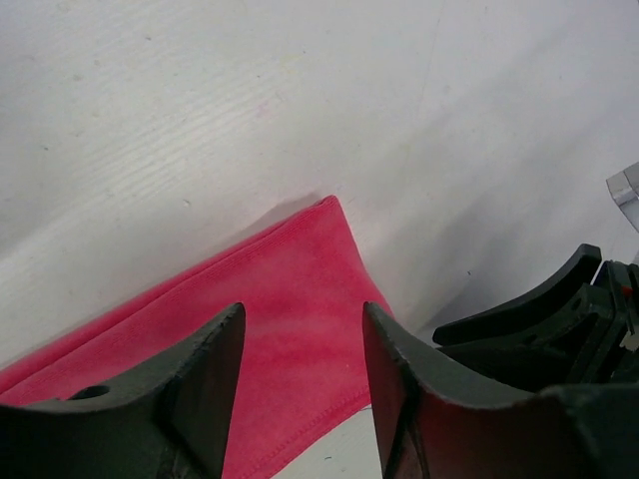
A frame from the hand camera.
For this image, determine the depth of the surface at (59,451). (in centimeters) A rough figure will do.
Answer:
Close to 5 centimeters.
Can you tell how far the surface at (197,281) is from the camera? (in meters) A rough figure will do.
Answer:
Maybe 0.22 meters.
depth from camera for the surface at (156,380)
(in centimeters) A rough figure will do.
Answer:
It's roughly 8 centimeters from the lens.
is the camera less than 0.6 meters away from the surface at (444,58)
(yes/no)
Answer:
Yes.
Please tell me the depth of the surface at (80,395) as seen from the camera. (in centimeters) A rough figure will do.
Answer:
Around 7 centimeters.
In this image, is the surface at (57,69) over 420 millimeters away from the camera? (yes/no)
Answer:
No.
